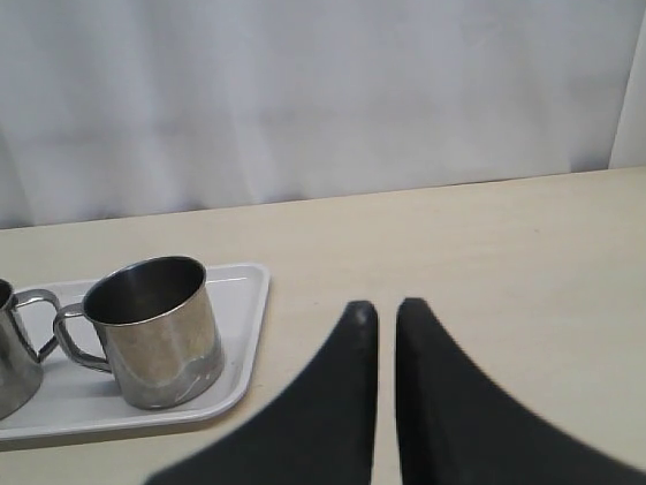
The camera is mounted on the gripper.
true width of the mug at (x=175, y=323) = 11.8 cm
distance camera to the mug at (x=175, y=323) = 39.4 cm
